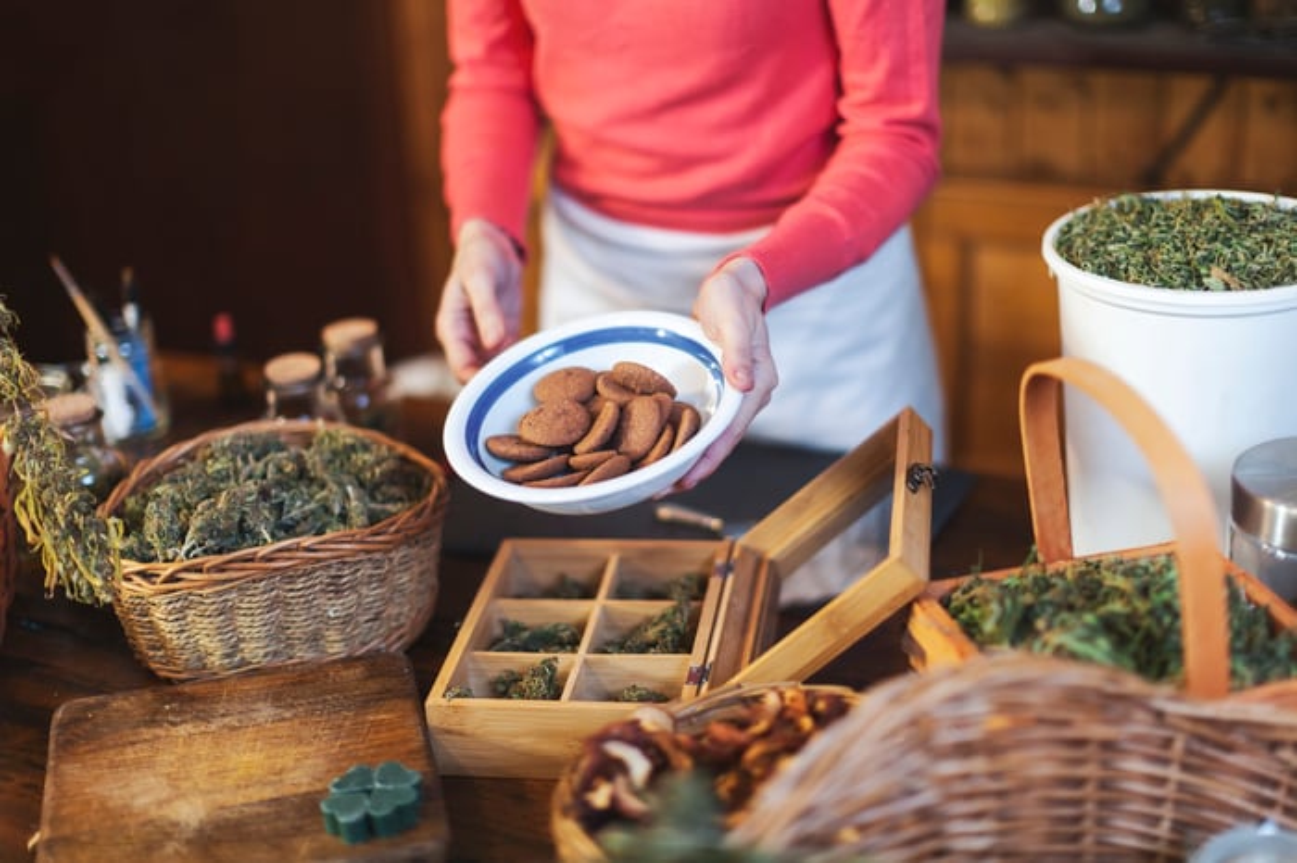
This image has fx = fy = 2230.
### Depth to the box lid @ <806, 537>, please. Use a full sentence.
Relative to the camera, the box lid @ <806, 537> sits at a depth of 1.56 m.

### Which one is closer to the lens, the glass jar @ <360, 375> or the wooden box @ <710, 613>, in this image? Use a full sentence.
Comparing how far the glass jar @ <360, 375> and the wooden box @ <710, 613> are from the camera, the nearer is the wooden box.

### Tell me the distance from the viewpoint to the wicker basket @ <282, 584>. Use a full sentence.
Along the camera's viewing axis, the wicker basket @ <282, 584> is 1.49 m out.

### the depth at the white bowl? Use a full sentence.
From the viewpoint of this photo, the white bowl is 1.61 m away.

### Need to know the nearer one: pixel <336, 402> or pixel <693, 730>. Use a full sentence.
Between pixel <336, 402> and pixel <693, 730>, the one more in the foreground is pixel <693, 730>.

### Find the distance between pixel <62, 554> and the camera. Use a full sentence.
Pixel <62, 554> is at a depth of 1.50 m.

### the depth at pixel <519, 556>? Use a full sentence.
Seen from the camera, pixel <519, 556> lies at a depth of 1.62 m.

